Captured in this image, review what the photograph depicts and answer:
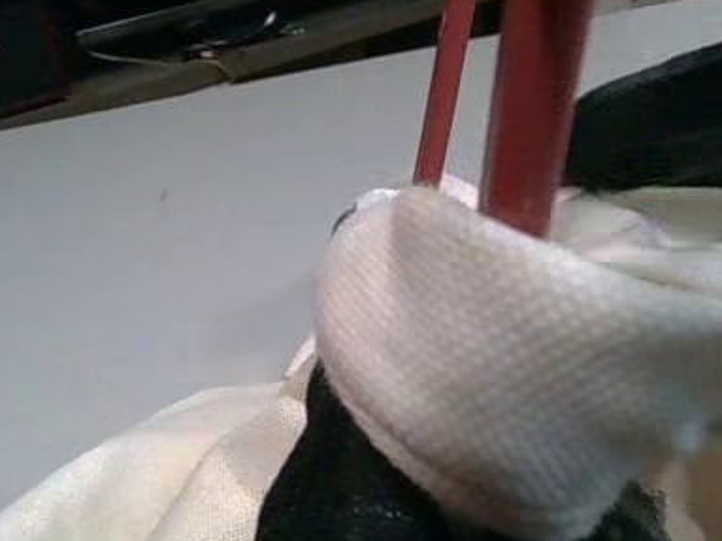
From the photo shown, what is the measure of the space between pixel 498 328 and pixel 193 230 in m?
0.38

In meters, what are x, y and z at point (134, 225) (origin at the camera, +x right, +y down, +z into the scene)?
(-0.129, -0.026, 0.443)

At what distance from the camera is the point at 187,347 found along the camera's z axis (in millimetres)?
313

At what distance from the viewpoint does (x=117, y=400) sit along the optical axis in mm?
288

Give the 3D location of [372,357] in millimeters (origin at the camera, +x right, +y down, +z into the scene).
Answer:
(1, 7, 60)

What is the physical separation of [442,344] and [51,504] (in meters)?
0.15

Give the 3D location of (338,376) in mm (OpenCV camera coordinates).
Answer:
(-2, 9, 63)

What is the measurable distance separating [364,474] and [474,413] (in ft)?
0.03

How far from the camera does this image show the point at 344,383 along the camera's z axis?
62 mm

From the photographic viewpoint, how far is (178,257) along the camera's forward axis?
0.39 m

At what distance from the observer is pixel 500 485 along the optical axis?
0.06 metres

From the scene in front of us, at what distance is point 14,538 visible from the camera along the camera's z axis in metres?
0.16

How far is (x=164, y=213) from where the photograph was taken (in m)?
0.45

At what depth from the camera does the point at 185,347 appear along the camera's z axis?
31.3cm

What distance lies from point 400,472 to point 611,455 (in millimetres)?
16

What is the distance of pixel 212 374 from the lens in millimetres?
293
